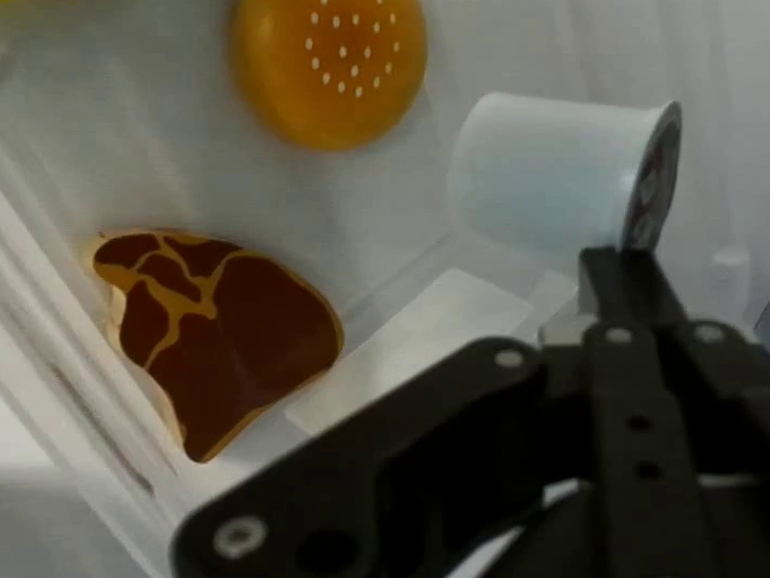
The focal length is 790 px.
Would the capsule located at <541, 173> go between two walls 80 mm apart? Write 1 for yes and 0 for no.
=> 1
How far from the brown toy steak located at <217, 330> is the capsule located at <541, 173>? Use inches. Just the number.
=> 5.0
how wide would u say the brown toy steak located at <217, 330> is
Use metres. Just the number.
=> 0.052
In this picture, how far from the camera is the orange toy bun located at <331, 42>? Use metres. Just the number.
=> 0.251
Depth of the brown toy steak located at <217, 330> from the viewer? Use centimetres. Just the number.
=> 24.7
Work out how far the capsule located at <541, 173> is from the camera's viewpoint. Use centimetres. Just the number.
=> 17.9
